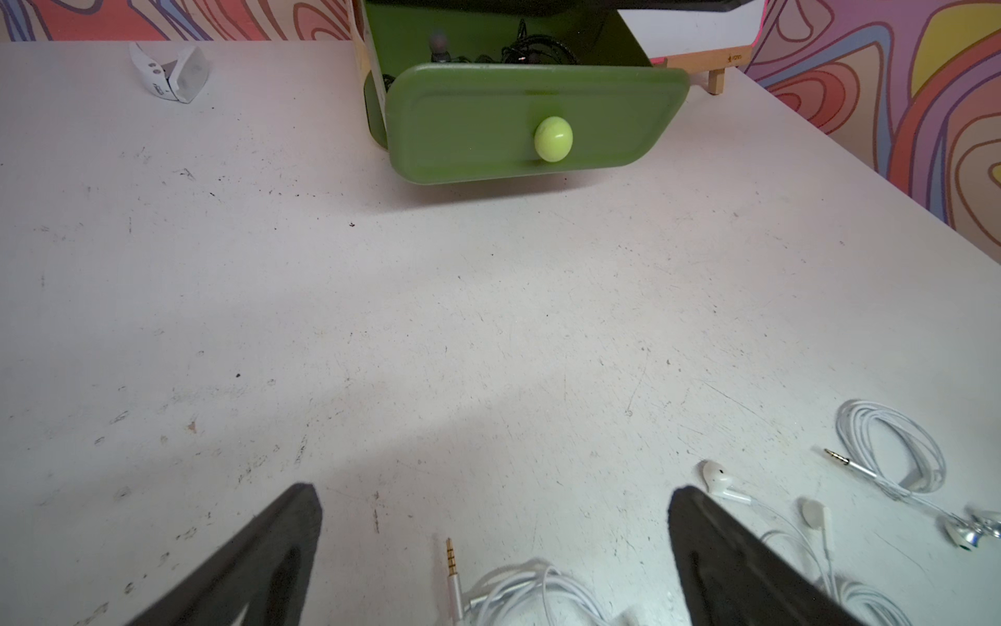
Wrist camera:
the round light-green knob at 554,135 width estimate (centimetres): 2
